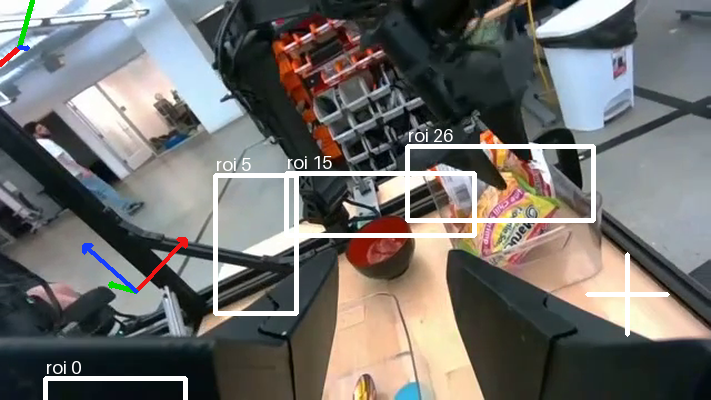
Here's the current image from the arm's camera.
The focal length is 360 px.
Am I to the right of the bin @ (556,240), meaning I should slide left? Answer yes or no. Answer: no
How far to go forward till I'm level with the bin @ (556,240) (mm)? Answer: 252
